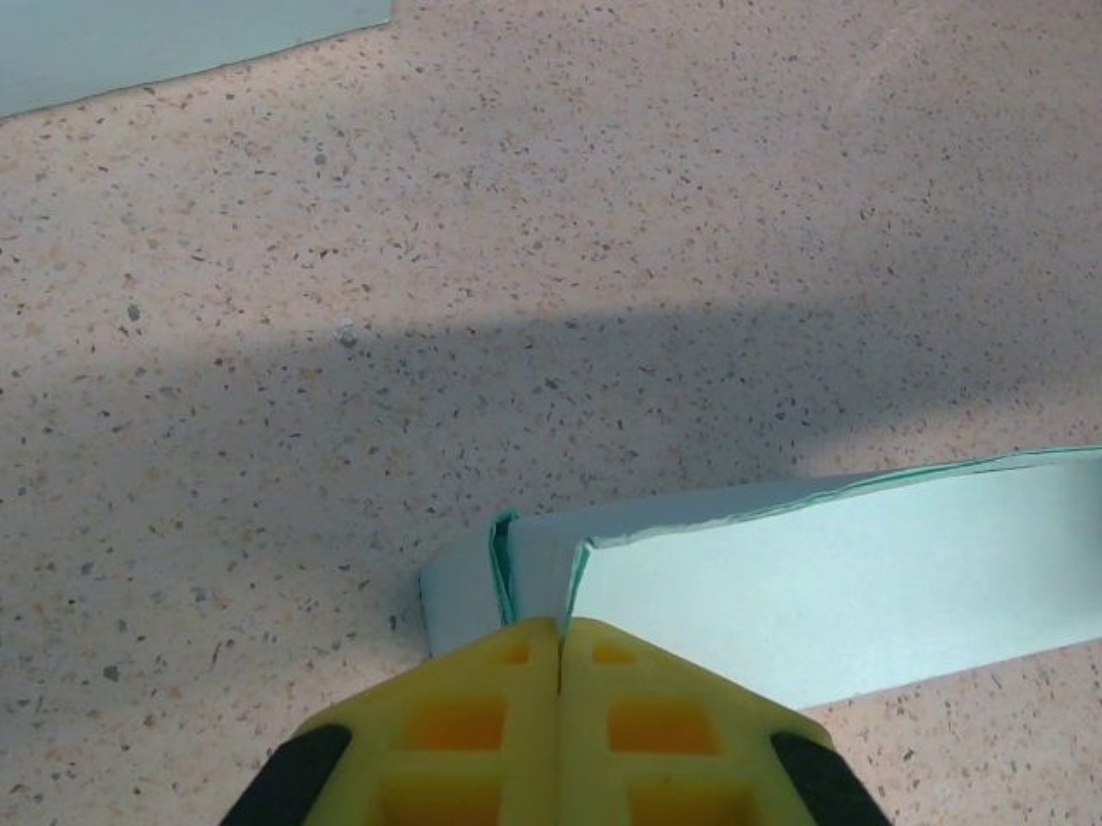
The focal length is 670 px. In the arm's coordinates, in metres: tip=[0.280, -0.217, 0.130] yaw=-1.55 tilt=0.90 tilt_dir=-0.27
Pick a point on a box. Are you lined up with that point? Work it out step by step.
Box: pixel (827, 594)
Going straight down, the gripper lands at: (423, 668)
Offset right in the image ~ 0.057 m
Offset up in the image ~ 0.013 m
Image right, in the arm's axes = (cos(yaw), sin(yaw)) = (cos(-1.55), sin(-1.55)) = (0.021, -1.000)
Image up, in the arm's axes = (-sin(yaw), cos(yaw)) = (1.000, 0.021)
Move = offset right * image right + offset up * image up = 0.057 * (0.021, -1.000) + 0.013 * (1.000, 0.021) = (0.014, -0.057) m
Target = tip + move = (0.280, -0.217) + (0.014, -0.057) = (0.294, -0.274) m
Distance to move = sqrt(0.014**2 + (-0.057)**2) = 0.059 m
Lined up (within 0.02 m)? 0.059 >= 0.02, so no
